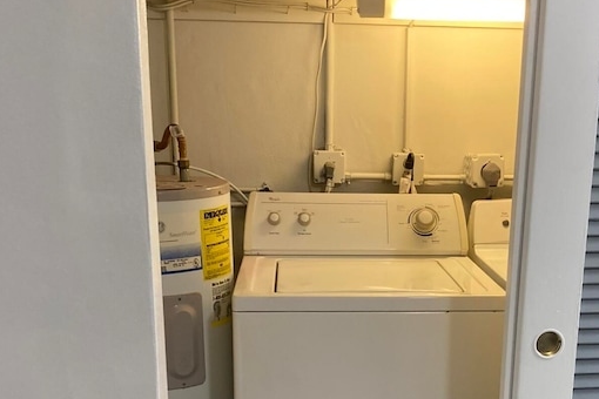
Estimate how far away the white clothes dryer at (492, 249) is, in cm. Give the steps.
Edges: (508, 198), (502, 287)
Actual size ≈ 26.8 cm
Size in the image = sqrt((508 - 502)^2 + (287 - 198)^2) = 89 px
Focal length ≈ 780 px
Distance = focal length * actual size / size in the image = 780 * 26.8 / 89 = 234.9 cm
